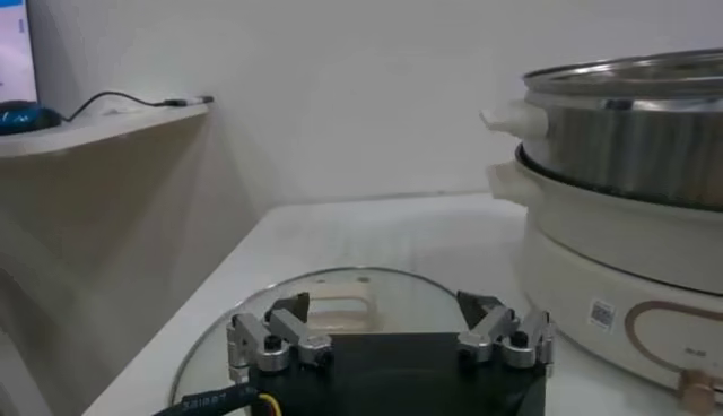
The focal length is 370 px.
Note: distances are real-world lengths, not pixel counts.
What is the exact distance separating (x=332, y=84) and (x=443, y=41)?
0.199m

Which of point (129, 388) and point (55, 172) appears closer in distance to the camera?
point (129, 388)

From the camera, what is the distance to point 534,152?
1.051 ft

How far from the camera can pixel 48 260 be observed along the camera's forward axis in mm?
829

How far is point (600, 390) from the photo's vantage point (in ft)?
0.902

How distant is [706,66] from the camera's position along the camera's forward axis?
0.378 m

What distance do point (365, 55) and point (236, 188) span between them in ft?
1.153

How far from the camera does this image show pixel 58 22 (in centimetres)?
66.5

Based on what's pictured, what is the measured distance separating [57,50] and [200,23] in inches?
11.42

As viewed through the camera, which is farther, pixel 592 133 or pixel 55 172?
pixel 55 172

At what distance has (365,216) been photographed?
64.0 cm

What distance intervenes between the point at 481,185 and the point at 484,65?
209mm

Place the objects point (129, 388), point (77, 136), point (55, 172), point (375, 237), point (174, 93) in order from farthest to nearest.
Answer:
point (55, 172) > point (174, 93) > point (375, 237) > point (77, 136) > point (129, 388)

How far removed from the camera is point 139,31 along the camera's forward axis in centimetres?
65.5

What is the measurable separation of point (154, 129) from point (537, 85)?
0.681 metres

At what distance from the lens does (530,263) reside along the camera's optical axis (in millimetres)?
357

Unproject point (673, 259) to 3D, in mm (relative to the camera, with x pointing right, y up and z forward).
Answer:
(196, -30, 233)

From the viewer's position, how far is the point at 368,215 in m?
0.644

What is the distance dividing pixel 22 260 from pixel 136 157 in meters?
0.408

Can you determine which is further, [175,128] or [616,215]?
[175,128]

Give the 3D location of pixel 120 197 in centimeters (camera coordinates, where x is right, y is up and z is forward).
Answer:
(-50.5, 2.9, 75.9)

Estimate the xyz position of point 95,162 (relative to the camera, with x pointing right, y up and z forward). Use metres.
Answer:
(-0.541, 0.099, 0.738)

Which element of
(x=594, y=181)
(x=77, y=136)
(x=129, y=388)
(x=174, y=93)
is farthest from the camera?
(x=174, y=93)
